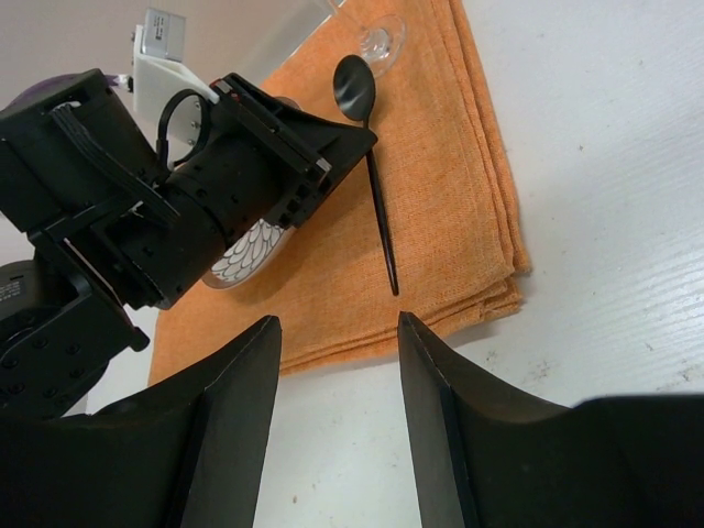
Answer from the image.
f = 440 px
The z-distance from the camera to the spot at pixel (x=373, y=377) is 0.318 metres.
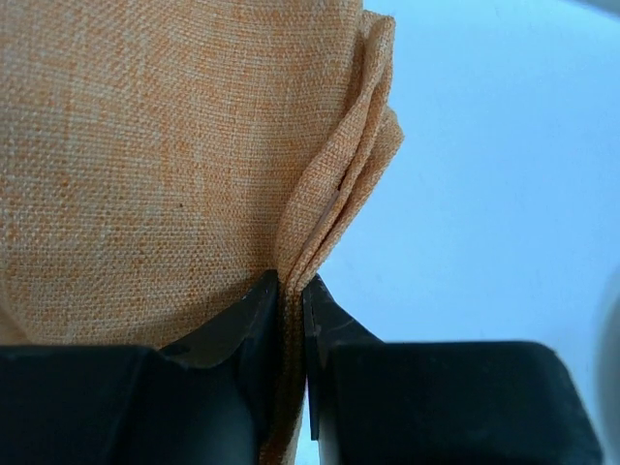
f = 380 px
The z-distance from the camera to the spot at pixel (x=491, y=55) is 0.280 metres.
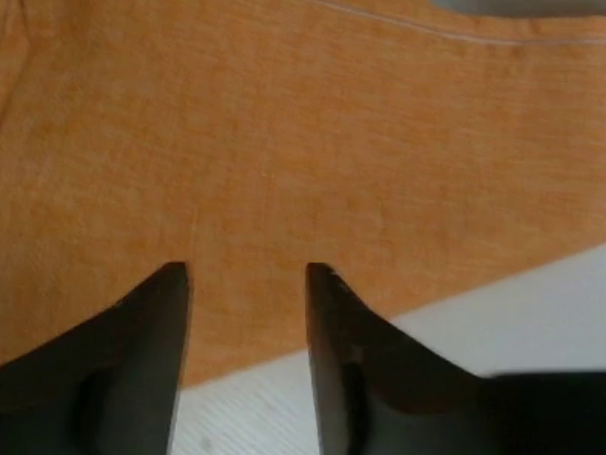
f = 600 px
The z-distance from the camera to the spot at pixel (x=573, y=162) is 0.344 metres.
